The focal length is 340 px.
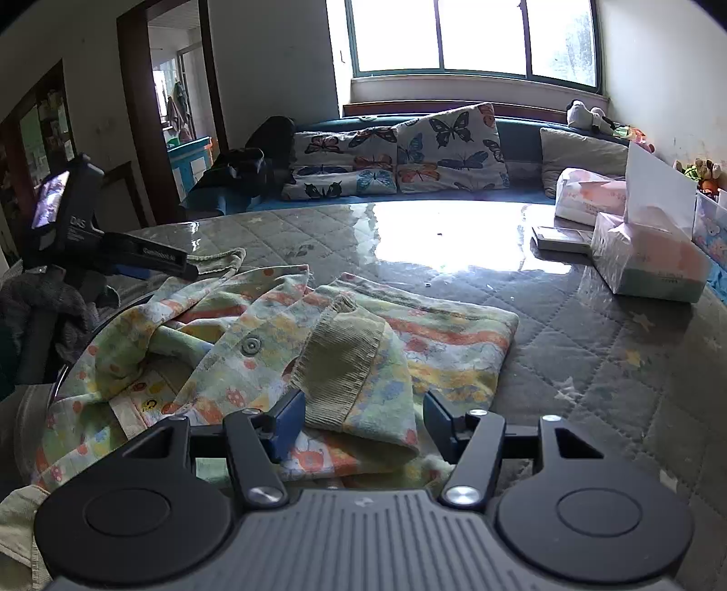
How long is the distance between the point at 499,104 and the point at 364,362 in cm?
231.0

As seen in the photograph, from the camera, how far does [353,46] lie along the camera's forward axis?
2.015 metres

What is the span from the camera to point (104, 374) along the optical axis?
20.0 centimetres

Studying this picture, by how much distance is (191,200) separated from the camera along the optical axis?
132.4 centimetres

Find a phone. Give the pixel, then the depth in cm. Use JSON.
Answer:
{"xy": [561, 239], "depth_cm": 32.7}

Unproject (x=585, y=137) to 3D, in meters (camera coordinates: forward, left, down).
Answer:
(1.377, -1.234, -0.980)

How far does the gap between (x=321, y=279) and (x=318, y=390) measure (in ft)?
0.537

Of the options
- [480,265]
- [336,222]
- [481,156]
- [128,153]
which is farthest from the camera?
[128,153]

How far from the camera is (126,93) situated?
66.24 inches

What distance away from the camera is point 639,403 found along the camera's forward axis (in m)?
0.162

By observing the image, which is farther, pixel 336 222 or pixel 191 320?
pixel 336 222

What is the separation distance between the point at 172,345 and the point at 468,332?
0.715 ft

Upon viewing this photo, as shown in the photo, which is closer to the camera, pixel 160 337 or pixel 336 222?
pixel 160 337

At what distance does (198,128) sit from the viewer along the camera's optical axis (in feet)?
11.397

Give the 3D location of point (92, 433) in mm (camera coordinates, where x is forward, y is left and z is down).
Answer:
(170, 191, 83)

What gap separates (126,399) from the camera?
7.97 inches

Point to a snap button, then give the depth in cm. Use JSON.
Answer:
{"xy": [250, 347], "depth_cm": 23.5}

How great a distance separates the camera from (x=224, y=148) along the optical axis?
1949 millimetres

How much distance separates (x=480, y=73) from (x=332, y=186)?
1.672m

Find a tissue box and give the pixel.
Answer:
[654, 259]
